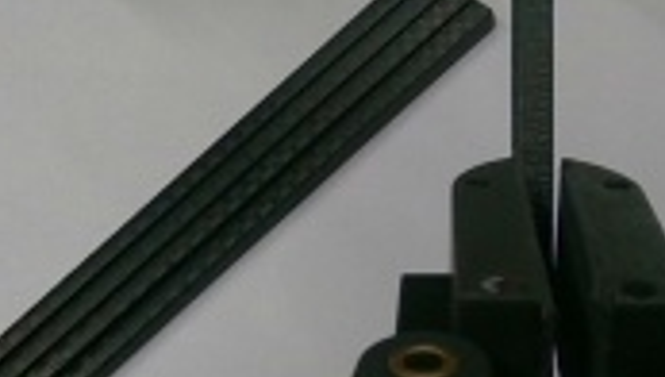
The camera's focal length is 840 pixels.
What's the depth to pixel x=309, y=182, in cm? About 18.1 cm from the camera.
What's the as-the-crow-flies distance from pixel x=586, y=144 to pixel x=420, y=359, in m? approx 0.115 m
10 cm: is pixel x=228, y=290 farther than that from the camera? Yes
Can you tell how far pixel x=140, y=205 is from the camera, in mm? The camera is 191 mm from pixel x=140, y=205.
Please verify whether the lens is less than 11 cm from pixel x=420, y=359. Yes
